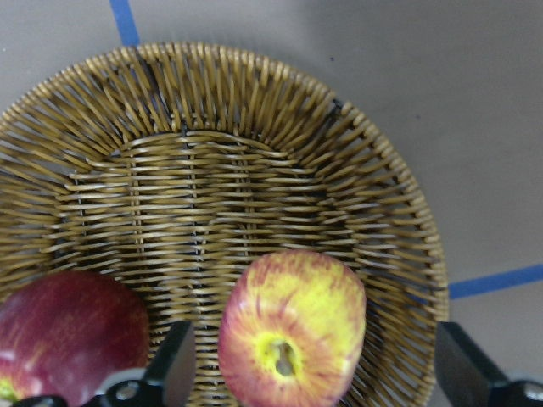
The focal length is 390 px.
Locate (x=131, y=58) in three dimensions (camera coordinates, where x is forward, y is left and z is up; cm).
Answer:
(17.4, 6.4, 6.4)

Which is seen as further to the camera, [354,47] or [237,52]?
[354,47]

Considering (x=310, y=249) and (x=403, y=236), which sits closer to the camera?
(x=403, y=236)

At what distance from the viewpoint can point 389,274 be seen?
0.208 m

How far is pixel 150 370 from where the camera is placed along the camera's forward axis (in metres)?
0.114

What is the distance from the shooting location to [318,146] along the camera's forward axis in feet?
0.658

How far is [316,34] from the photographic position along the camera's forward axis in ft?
0.671

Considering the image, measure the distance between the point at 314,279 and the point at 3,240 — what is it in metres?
0.167

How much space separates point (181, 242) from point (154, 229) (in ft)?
0.053

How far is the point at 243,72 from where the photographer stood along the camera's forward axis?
0.577 feet

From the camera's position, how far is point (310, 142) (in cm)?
19.9

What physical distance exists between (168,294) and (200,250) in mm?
34

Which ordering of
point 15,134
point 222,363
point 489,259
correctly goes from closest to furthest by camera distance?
point 222,363 → point 15,134 → point 489,259

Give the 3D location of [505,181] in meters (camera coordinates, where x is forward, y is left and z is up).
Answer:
(0.214, -0.125, 0.011)

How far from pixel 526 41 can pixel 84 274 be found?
0.254m

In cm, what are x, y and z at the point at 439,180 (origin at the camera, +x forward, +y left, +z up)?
(21.5, -9.0, 1.2)

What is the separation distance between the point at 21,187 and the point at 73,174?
26 mm

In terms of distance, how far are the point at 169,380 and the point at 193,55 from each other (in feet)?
0.427

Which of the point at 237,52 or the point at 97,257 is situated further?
the point at 97,257

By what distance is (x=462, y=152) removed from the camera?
0.695ft

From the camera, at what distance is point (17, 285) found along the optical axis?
0.701 feet

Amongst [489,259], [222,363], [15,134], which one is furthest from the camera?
[489,259]

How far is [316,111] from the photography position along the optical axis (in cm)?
17.9
